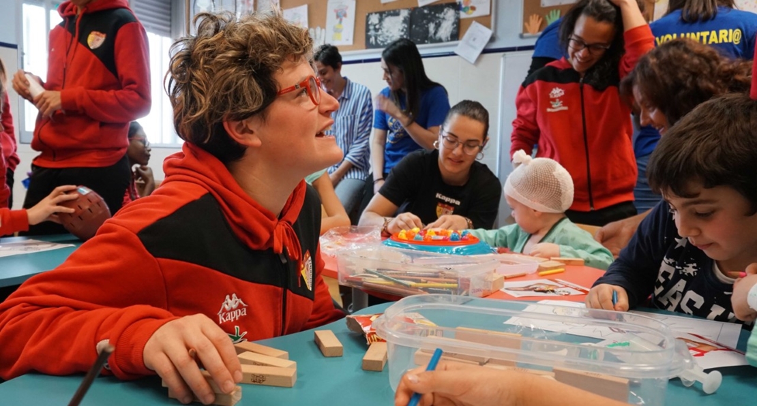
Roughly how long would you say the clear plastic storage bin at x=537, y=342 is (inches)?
Somewhere around 11.8 in.
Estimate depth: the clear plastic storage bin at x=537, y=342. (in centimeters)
I'd estimate 72.7 cm.
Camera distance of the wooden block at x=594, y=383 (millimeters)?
Roughly 721 mm from the viewpoint.
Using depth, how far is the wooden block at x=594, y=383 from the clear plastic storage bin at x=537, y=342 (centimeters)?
Around 6.2 cm, point to point.
